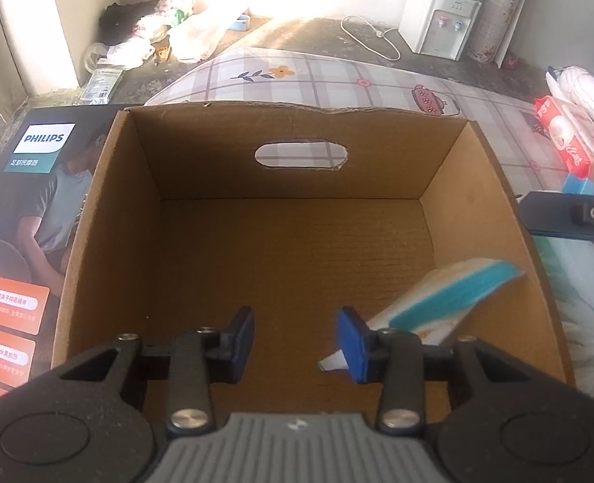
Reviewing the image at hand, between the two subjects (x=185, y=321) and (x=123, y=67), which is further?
(x=123, y=67)

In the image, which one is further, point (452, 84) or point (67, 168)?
point (452, 84)

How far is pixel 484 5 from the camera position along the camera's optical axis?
1.275m

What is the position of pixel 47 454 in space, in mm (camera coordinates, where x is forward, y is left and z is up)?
(42, 43, -38)

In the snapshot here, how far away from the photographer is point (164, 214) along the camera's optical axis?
32.2 centimetres

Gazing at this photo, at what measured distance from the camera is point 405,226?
0.344 meters

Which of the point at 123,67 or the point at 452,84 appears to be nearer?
the point at 452,84

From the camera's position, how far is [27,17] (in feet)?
2.796

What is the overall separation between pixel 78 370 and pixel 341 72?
0.512 meters

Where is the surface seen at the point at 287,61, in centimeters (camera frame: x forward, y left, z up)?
(48.8, 1.5, 27.0)

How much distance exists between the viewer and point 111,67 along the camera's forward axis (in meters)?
1.183

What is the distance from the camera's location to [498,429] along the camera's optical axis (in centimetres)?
5.2

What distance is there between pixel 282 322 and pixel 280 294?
24mm

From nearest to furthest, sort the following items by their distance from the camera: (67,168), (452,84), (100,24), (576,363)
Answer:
(576,363), (67,168), (452,84), (100,24)

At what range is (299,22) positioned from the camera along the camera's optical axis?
59.18 inches

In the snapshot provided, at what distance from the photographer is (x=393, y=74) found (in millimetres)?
495

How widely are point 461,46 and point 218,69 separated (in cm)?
149.0

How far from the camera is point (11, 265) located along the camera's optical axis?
1.081 feet

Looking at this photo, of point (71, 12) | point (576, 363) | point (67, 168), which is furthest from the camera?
point (71, 12)

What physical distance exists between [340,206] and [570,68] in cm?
59.6

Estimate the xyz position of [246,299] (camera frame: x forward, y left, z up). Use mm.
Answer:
(295, 42, -49)

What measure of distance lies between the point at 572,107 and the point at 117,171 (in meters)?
0.665

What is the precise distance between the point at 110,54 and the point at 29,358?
1.382 metres
